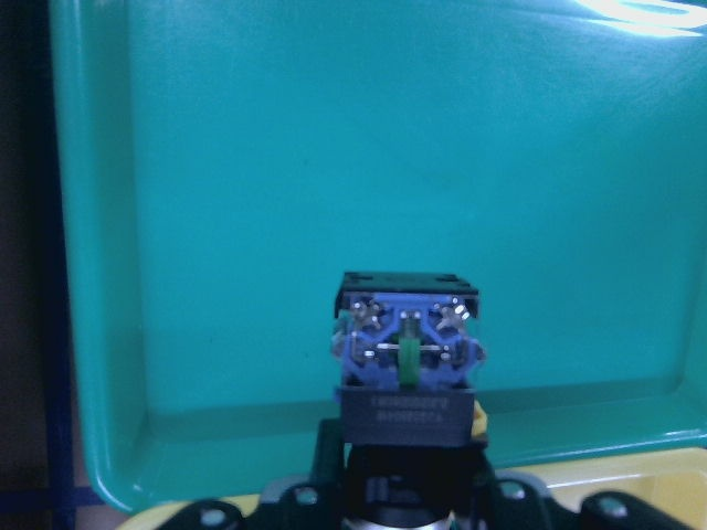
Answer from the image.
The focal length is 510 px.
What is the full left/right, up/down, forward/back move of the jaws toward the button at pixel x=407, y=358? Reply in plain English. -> Roughly 0.001 m right, 0.038 m up and 0.029 m back.
